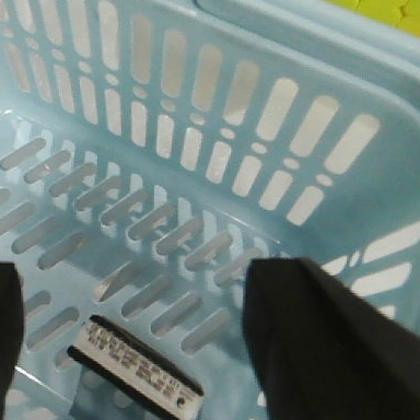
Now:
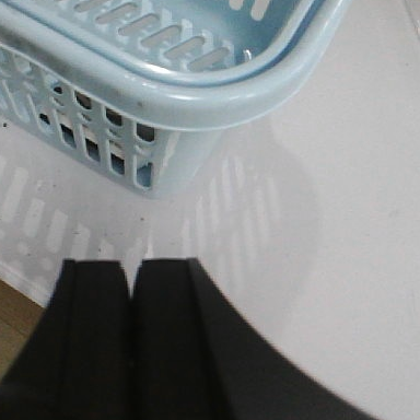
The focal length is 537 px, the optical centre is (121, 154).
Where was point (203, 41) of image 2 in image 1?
[231, 239]
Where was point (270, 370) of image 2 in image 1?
on the gripper
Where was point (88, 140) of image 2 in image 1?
out of view
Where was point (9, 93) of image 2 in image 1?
hidden
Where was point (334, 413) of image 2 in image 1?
on the gripper
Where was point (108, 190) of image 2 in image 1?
out of view
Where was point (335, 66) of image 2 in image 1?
hidden
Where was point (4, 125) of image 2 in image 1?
hidden
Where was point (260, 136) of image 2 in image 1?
hidden
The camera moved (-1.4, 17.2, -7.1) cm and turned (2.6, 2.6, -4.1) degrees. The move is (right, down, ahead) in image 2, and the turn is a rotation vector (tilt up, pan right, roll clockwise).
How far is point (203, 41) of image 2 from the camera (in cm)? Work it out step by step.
Same point in image 1: (231, 239)
Lens distortion: small
With the camera's turn undone = (231, 239) rotated by (-2.6, -2.6, 4.1) degrees = (199, 270)
Disparity in y = 270 - 41 = 229 px
Pixels from centre = 270 - 154 = 116 px
Depth = (focal length * move down - pixels from centre * move ahead) / disparity = (537 * 17.2 - 116 * (-7.1)) / 229 = (9236.4 - (-823.6)) / 229 = 10060 / 229 = 43.9 cm
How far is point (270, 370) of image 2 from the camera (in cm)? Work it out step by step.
Same point in image 1: it moves with the camera, so can't triangulate
Depth ~ 7.5 cm
